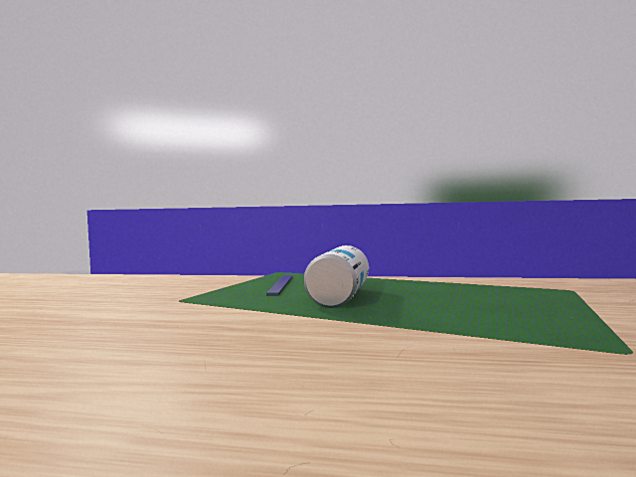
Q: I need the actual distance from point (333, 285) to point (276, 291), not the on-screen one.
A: roughly 11.8 cm
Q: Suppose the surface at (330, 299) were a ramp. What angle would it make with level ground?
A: roughly 89 degrees
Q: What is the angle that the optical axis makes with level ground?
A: roughly 4 degrees
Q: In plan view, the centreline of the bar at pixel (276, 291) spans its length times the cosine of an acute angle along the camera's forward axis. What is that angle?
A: roughly 4 degrees
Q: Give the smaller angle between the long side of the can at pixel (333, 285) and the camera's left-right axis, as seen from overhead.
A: roughly 75 degrees
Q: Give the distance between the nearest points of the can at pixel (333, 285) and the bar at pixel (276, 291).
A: roughly 5.9 cm
